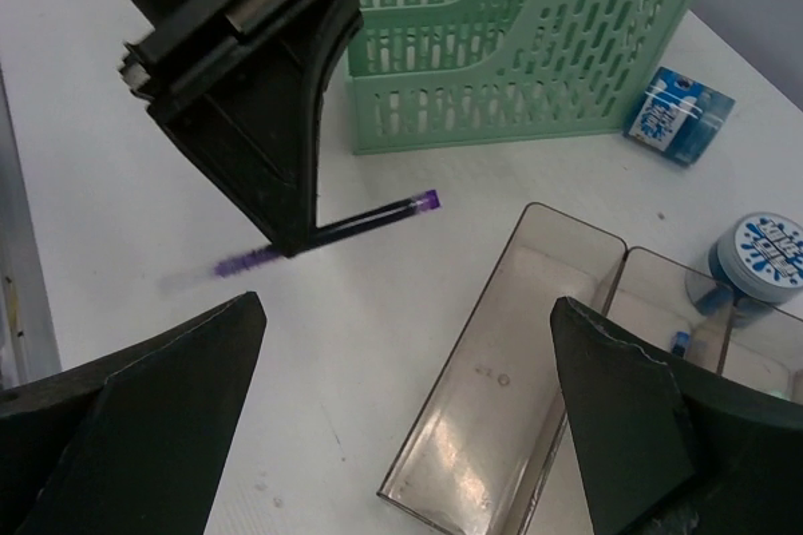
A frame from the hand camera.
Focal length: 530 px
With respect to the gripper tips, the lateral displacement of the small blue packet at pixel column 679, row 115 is 21.7 centimetres right.
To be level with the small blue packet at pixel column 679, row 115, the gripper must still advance 28.9 centimetres.
